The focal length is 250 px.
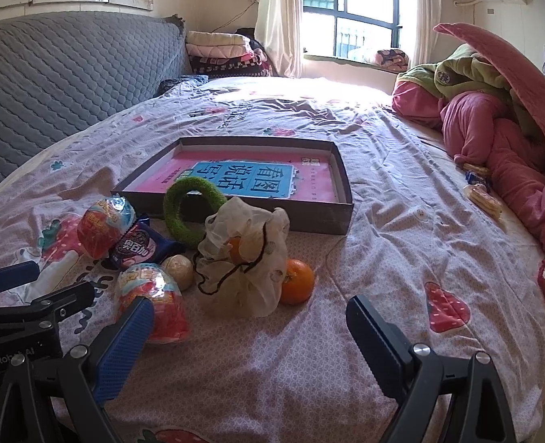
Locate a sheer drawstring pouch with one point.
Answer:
(242, 261)

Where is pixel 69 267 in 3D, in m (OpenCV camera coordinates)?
(-0.218, 0.048, 0.199)

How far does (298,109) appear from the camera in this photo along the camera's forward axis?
735mm

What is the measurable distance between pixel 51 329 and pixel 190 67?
2.09 meters

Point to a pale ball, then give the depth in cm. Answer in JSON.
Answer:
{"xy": [178, 266], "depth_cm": 20.0}

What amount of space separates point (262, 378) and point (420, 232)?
0.837 ft

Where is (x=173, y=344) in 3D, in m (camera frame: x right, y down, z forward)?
(-0.071, 0.090, 0.156)

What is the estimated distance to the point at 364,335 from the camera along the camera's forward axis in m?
0.09

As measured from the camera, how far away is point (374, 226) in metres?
0.29

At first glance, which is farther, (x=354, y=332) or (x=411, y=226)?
(x=411, y=226)

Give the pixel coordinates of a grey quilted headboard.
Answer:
(32, 83)

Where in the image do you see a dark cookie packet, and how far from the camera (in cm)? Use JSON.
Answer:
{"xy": [139, 247], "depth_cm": 21.0}

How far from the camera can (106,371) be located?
0.182 ft

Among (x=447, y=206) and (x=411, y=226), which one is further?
(x=447, y=206)

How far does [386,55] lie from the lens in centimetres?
219.0

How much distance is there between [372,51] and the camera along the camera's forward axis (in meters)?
2.27

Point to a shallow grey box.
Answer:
[343,176]

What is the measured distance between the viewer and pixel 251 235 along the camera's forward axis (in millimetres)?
173

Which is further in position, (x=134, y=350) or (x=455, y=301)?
(x=455, y=301)

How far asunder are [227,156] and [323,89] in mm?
874

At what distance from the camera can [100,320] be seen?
162mm

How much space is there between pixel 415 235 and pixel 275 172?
0.22m

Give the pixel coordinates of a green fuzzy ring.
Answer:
(190, 208)
